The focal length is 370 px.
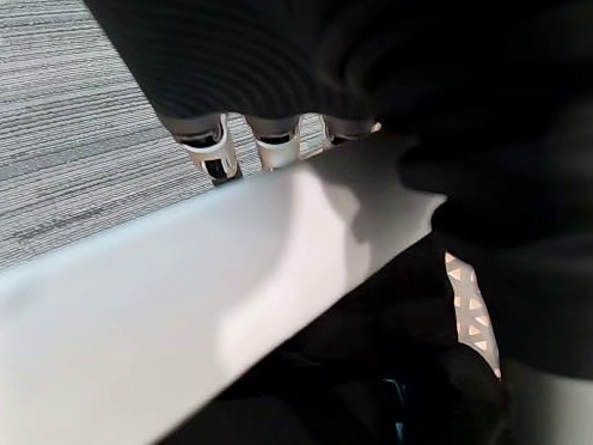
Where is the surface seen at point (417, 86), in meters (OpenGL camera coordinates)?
(0.017, 0.018, -0.053)

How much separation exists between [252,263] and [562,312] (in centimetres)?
5.1

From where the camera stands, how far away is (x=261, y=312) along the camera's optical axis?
71 millimetres

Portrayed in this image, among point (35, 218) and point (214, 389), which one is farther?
point (35, 218)

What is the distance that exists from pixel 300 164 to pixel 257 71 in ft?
0.061

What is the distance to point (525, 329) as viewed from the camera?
0.185 ft

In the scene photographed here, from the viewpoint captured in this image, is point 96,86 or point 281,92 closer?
point 281,92

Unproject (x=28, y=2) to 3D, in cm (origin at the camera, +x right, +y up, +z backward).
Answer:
(-36.5, 29.6, -57.2)

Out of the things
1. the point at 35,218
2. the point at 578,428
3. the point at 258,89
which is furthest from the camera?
the point at 35,218

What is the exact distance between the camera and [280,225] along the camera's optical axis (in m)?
0.074

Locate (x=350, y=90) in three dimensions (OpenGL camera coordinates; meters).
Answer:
(0.009, 0.022, -0.065)

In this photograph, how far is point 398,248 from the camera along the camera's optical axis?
0.097m

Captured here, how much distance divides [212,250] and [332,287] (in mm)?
30

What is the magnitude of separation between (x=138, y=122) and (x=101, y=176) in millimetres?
105

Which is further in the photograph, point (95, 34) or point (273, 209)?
point (95, 34)

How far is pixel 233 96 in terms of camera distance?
0.082 meters

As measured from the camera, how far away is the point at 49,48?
1.869ft

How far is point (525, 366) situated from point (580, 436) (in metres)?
0.015

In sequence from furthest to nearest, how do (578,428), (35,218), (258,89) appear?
1. (35,218)
2. (258,89)
3. (578,428)

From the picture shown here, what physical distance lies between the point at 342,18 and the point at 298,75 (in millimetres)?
19

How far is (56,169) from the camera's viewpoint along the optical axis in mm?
557

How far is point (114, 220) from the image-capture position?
1.929ft

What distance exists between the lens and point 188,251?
64 mm
